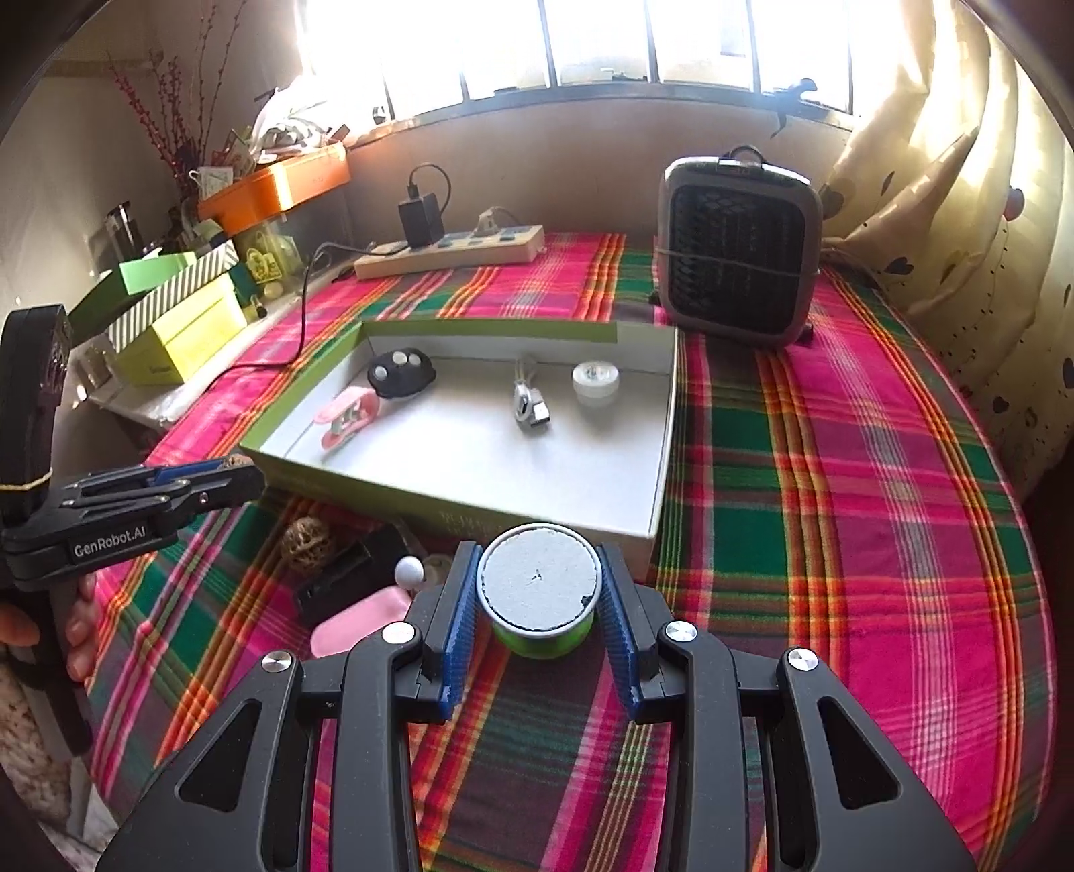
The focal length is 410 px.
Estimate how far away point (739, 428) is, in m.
0.217
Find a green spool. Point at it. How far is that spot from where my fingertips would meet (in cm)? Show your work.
Where the fingertips would meet: pixel (537, 564), depth ≈ 12.9 cm
Green spool: pixel (541, 594), depth ≈ 10.2 cm
Forward = object depth − fingertip depth = 10.2 − 12.9 = -2.7 cm
Right of the fingertips ≈ 0.1 cm
Down from the fingertips ≈ 0.0 cm
Total distance = √(forward² + right² + down²) = √((-2.7)² + 0.1² + 0.0²) = 2.7 cm
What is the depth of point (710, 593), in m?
0.154
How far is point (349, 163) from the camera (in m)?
0.538
